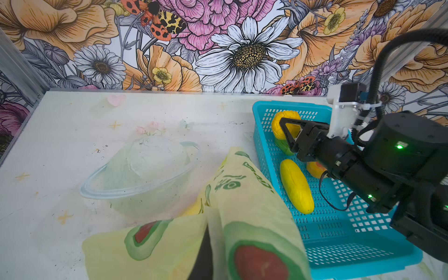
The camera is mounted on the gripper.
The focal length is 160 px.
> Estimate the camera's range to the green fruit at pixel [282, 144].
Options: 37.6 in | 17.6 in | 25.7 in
17.6 in
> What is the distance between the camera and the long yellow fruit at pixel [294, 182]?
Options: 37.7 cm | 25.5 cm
37.7 cm
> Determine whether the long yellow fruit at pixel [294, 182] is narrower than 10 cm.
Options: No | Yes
Yes
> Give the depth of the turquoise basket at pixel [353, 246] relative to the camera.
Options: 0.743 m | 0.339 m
0.339 m
